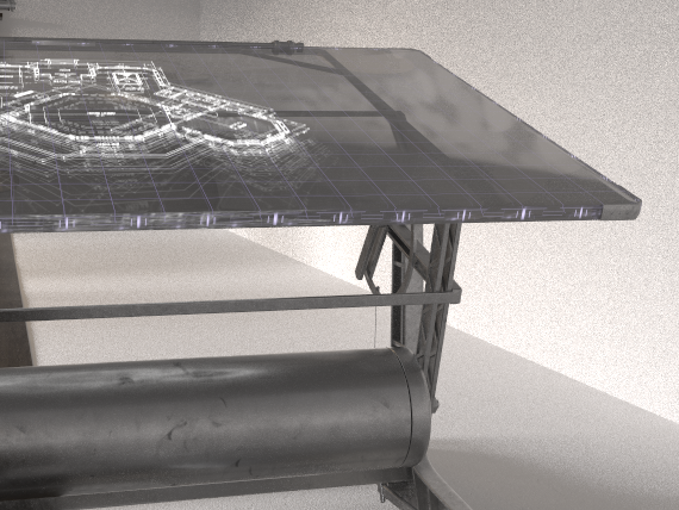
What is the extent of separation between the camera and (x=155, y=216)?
1.35 meters

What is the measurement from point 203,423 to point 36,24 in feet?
23.5

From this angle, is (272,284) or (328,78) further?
(272,284)

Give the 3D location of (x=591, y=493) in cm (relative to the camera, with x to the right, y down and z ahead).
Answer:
(51, 48, 222)

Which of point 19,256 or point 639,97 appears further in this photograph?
point 19,256

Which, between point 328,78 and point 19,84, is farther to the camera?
point 328,78

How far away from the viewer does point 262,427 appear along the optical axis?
5.40 ft

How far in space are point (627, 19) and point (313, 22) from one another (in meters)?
2.88

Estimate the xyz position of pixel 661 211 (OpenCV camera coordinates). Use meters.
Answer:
(0.82, -0.11, 2.77)

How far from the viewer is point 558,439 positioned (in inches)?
102

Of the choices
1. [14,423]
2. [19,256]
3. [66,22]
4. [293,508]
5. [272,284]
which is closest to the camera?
[14,423]

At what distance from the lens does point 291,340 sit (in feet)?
12.2

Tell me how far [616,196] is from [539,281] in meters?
1.81

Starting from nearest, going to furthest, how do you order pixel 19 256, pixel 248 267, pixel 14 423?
pixel 14 423 → pixel 248 267 → pixel 19 256

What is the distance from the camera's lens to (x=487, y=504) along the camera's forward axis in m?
2.14

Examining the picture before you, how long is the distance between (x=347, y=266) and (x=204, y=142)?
354 cm

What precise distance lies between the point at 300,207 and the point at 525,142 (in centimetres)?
54

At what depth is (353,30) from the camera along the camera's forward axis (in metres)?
4.94

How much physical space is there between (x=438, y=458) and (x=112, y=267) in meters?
3.47

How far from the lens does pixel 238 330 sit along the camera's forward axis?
153 inches

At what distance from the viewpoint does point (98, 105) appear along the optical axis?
174cm

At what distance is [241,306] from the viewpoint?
1618 millimetres

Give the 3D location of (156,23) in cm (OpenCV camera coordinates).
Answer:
(-149, -189, 841)
